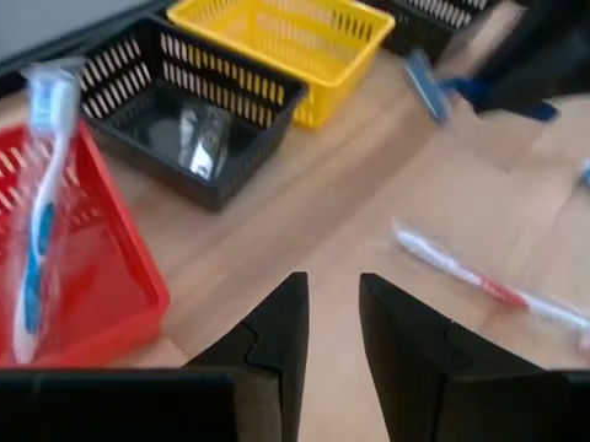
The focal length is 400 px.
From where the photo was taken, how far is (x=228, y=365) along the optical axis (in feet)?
0.196

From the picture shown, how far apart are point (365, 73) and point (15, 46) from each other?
0.315 m

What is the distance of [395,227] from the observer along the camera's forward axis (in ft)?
0.927

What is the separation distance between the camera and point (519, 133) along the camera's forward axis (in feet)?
1.142

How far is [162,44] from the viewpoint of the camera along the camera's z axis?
0.317m

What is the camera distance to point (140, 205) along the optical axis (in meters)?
0.276

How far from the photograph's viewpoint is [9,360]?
21.0 centimetres

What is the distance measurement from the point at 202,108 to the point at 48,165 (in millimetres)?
131

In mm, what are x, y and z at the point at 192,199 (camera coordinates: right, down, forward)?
(-70, -15, 274)

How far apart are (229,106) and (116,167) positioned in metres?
0.099

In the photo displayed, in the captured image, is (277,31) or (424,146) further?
(277,31)

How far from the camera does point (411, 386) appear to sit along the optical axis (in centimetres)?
6.9

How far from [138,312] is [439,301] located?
0.607 ft

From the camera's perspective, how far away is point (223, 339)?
0.069 m

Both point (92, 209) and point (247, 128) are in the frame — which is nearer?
point (92, 209)

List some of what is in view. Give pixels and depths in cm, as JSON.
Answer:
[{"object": "red slotted bin", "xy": [100, 276], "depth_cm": 24.2}]

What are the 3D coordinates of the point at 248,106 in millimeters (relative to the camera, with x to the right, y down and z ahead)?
(-36, -90, 312)

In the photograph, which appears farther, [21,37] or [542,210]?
[21,37]
